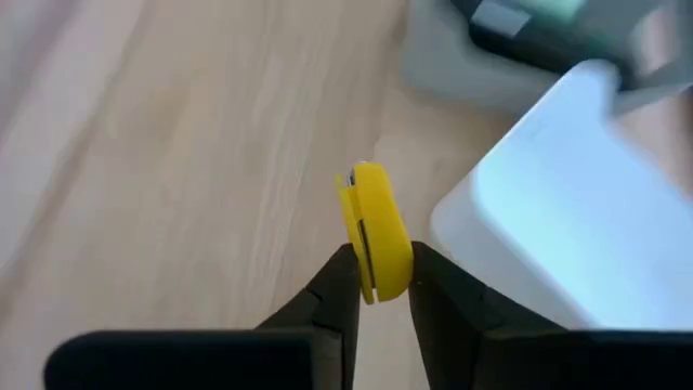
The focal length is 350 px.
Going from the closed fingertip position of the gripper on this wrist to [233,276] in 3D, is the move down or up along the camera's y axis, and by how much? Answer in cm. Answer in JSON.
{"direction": "down", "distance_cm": 3.2}

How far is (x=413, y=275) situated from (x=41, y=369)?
219mm

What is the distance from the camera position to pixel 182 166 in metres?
0.236

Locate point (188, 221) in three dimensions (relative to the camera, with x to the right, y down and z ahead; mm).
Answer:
(-104, 16, 226)

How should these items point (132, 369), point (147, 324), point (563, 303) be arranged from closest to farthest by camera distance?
point (132, 369) → point (563, 303) → point (147, 324)

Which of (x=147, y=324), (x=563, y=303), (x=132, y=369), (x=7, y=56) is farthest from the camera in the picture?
(x=7, y=56)

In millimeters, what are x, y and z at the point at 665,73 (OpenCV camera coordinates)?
(230, -90, 252)

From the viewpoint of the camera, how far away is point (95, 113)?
23.6 cm

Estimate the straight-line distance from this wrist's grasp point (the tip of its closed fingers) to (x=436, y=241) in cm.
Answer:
15.1

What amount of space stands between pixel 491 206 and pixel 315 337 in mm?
160

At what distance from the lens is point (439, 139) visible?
0.922 feet

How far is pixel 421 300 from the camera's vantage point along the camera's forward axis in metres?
0.086

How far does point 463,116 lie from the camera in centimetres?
29.2

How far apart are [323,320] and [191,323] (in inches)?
7.13

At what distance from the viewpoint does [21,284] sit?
198 mm

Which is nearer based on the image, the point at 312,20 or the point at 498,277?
the point at 498,277

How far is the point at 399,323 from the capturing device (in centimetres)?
23.2

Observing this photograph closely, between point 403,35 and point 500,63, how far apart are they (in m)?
0.093

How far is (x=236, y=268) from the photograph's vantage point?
0.731 ft

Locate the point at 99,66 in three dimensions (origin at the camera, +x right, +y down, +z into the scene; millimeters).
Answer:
(-178, -93, 246)

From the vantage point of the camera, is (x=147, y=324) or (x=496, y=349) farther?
(x=147, y=324)

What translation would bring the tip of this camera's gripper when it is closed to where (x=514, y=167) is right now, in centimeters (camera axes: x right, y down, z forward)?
(8.0, -3.5, 8.2)

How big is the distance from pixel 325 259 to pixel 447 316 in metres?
0.170

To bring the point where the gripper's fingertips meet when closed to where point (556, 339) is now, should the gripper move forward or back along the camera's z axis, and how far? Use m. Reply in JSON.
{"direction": "back", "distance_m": 0.070}

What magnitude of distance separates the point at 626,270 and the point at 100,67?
371 millimetres

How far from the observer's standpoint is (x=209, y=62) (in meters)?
0.264

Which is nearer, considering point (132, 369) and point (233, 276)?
point (132, 369)
